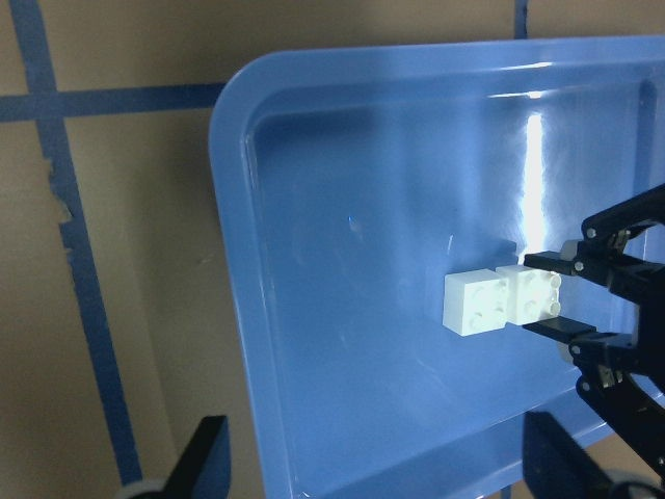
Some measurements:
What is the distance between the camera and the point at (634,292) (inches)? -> Somewhere near 8.6 inches.
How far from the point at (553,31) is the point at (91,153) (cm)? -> Roughly 25.6 centimetres in a straight line.
